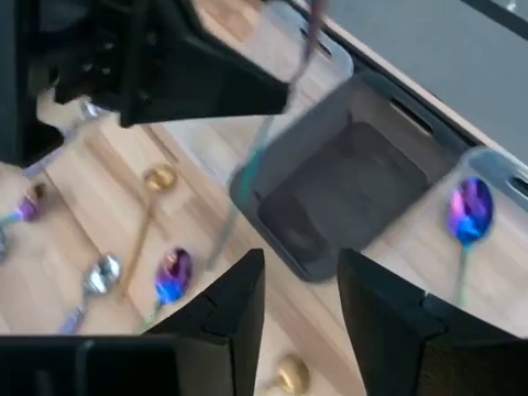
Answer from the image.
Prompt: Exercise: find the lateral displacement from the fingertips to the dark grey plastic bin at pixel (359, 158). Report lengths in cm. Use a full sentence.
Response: Measured left/right from the fingertips, the dark grey plastic bin at pixel (359, 158) sits 9.0 cm to the right.

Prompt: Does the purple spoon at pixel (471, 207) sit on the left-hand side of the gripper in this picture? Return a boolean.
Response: False

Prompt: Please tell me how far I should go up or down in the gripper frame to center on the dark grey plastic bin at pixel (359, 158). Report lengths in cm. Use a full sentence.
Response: The gripper's vertical error to the dark grey plastic bin at pixel (359, 158), expressed in its own frame, is 4.7 cm down.

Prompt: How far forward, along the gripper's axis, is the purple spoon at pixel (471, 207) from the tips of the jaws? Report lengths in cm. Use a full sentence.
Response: In the gripper's forward direction, the gap from the tips to the purple spoon at pixel (471, 207) measures 22.9 cm.

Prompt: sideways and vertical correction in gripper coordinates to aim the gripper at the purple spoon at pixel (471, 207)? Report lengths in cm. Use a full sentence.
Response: Aligning the claw with the purple spoon at pixel (471, 207) in the tool frame takes 18.4 cm to the right and 7.4 cm down.

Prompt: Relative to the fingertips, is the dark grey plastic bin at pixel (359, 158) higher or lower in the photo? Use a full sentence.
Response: In the photo, the dark grey plastic bin at pixel (359, 158) appears higher than the fingertips.

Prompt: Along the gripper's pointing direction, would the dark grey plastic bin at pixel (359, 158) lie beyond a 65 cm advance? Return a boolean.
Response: False

